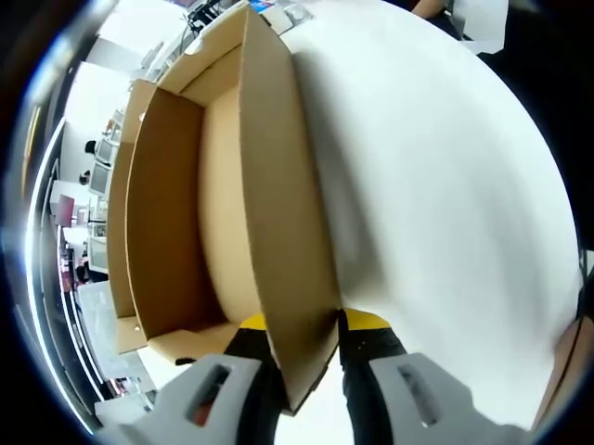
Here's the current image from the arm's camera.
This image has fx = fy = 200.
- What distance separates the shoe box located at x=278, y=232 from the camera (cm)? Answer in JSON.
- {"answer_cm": 8.0}
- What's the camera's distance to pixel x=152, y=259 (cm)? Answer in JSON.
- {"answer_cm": 15.1}
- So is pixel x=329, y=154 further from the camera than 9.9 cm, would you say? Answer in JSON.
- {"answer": true}
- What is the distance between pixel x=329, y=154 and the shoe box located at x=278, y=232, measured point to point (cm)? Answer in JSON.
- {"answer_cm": 8.8}
